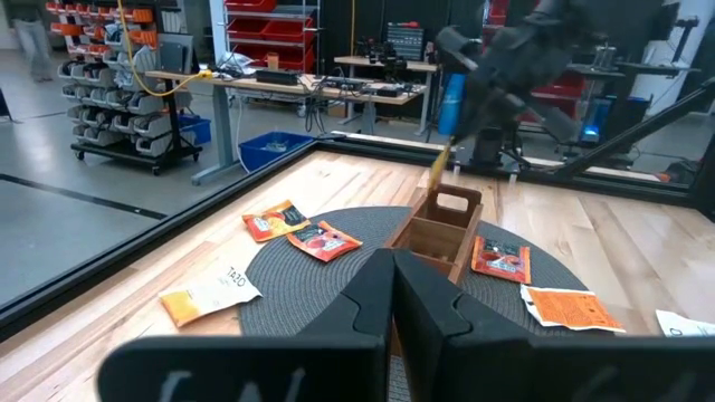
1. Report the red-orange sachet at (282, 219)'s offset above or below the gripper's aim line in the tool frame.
5.2 in down.
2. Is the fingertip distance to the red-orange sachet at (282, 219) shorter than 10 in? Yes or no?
No.
